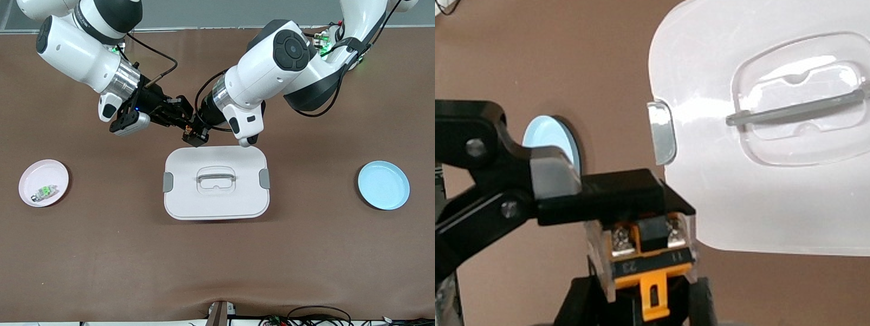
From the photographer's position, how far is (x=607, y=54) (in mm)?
741

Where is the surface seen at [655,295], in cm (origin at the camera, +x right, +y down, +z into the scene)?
(0.1, 3.8, 13.4)

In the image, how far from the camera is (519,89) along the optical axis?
3.131 ft

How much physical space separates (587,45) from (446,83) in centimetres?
63.1

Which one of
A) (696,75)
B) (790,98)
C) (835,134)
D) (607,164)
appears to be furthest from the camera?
(607,164)

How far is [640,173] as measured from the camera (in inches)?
6.24

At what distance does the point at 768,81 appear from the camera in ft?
1.217

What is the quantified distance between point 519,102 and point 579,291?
2.836 feet

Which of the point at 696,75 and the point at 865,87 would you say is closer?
the point at 865,87

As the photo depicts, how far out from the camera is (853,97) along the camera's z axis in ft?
1.052

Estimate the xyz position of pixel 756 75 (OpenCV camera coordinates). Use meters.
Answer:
(0.088, -0.074, 0.378)

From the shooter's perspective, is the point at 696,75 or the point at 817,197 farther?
the point at 696,75

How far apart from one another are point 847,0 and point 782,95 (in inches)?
3.40

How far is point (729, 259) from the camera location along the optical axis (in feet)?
2.002

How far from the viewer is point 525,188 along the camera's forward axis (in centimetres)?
13.7

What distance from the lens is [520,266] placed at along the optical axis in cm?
103.1

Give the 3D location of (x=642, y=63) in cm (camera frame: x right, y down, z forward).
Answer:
(-1.5, -15.1, 68.3)

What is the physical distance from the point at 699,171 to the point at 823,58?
6.15 inches

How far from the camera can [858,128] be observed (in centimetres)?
32.3

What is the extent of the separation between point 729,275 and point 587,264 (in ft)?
1.054

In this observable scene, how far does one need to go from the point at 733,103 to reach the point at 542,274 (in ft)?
2.311

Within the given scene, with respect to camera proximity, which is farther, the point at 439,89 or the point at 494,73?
the point at 439,89

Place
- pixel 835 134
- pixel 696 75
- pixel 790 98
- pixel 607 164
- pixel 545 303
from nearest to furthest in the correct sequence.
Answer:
pixel 835 134
pixel 790 98
pixel 696 75
pixel 607 164
pixel 545 303
